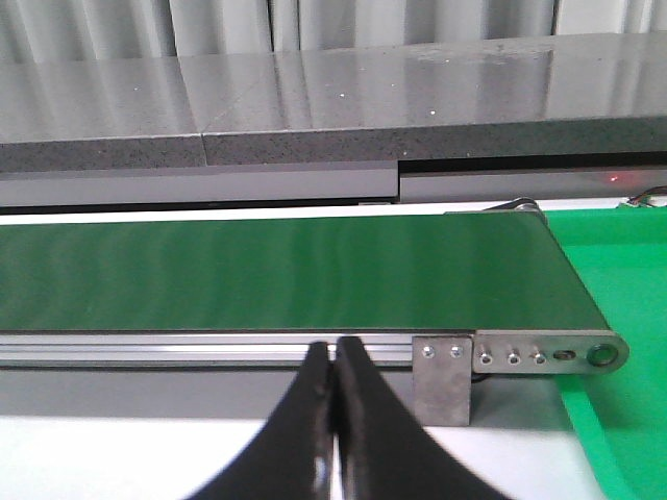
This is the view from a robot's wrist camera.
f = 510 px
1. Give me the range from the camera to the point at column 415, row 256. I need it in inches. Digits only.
14.4
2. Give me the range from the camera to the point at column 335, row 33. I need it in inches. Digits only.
45.2
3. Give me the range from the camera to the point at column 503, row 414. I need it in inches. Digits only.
12.8
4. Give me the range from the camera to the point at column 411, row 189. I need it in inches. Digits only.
24.0
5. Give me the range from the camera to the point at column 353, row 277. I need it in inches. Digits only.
13.6
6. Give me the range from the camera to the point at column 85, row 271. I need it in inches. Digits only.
14.9
